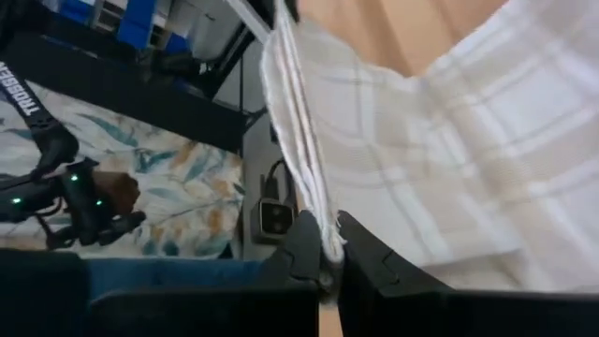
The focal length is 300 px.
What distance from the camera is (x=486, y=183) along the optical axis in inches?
7.94

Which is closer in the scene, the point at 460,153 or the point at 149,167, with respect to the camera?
the point at 460,153

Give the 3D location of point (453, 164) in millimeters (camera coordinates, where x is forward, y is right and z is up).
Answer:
(220, 112, 4)

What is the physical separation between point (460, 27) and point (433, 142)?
9.4 centimetres

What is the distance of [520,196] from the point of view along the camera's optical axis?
185 mm

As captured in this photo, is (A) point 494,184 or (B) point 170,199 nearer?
(A) point 494,184

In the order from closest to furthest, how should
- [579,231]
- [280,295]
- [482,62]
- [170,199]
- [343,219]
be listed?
1. [280,295]
2. [343,219]
3. [579,231]
4. [482,62]
5. [170,199]

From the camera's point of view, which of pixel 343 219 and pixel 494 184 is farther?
pixel 494 184

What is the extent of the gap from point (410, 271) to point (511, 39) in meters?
0.217

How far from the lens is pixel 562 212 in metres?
0.168

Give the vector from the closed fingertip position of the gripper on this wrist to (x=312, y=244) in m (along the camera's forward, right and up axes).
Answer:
(-0.033, -0.007, 0.000)

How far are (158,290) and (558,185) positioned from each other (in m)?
0.214

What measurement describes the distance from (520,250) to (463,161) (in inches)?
2.64

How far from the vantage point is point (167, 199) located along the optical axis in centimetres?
213.9

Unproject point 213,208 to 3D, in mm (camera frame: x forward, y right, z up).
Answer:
(2250, -632, -285)

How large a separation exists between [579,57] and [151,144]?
238.7 centimetres

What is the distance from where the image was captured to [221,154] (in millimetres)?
2454

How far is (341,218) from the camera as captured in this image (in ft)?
0.317

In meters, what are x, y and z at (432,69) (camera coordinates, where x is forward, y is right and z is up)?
(0.249, 0.110, 0.082)

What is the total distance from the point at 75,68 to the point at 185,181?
3.209ft

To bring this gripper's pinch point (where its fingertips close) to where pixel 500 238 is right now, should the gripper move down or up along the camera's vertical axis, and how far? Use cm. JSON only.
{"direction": "down", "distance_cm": 2.4}

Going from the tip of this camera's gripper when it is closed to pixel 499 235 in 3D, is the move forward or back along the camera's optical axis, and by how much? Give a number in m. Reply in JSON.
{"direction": "forward", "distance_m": 0.078}

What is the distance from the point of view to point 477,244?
19.1 centimetres

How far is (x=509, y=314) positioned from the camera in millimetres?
36

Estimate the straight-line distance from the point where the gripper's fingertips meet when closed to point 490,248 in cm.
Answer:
13.7

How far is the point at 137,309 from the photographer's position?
0.115 ft

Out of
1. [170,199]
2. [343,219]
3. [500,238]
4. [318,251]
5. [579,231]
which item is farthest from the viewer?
[170,199]
